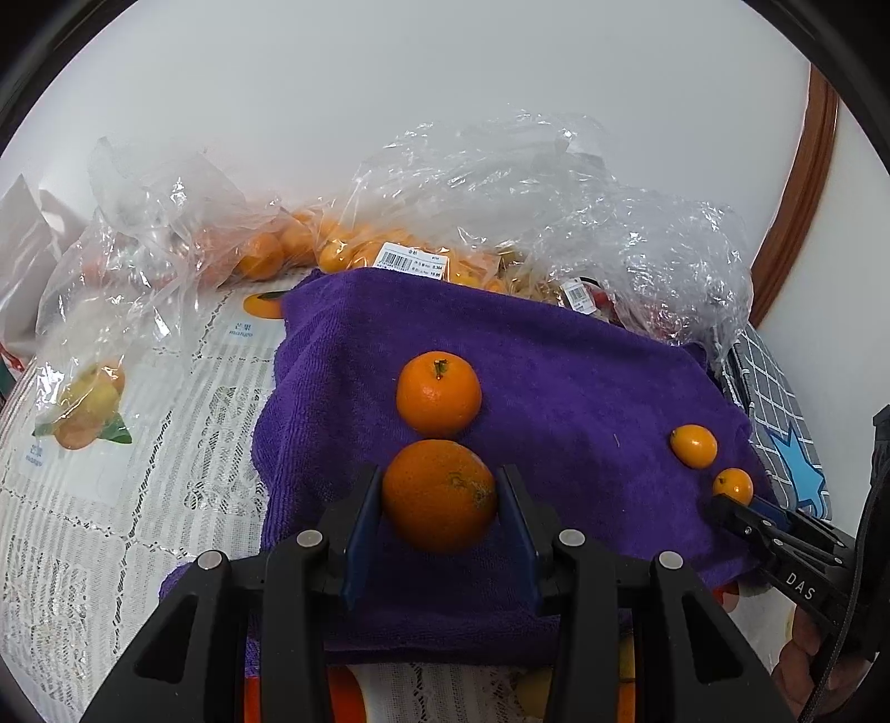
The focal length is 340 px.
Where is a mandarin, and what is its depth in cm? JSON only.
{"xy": [438, 392], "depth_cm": 15.4}
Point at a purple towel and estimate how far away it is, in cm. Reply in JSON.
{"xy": [557, 390], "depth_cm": 22.7}
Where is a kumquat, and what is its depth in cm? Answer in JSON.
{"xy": [693, 445], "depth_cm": 19.3}
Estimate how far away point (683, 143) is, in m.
0.274
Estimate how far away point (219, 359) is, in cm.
17.4
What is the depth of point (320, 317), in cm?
17.8
